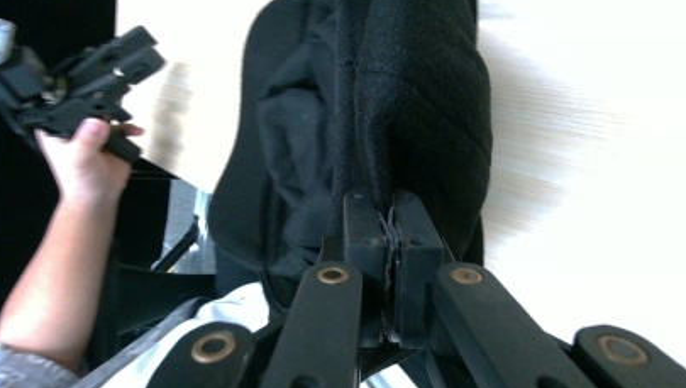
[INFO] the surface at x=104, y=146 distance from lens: 392 mm.
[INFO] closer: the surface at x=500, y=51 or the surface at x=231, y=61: The surface at x=500, y=51.
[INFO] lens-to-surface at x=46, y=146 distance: 360 mm.
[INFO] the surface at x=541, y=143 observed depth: 207 mm.
